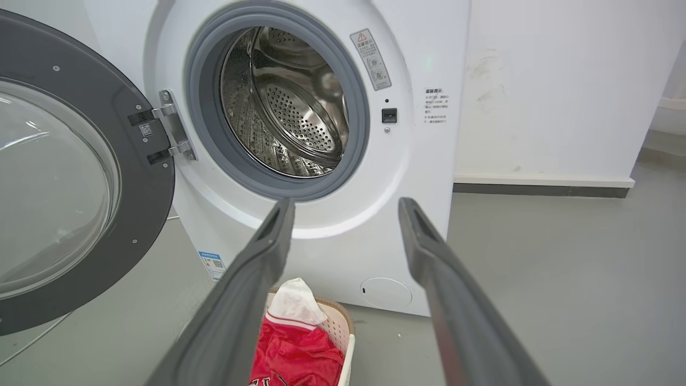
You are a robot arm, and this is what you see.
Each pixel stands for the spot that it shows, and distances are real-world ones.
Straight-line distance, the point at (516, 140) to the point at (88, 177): 113 cm.
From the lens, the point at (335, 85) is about 78 cm away.
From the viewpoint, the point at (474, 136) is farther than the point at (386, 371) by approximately 39 cm.
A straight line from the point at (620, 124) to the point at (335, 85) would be 91 cm long.
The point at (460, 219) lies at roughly 92 cm from the camera.
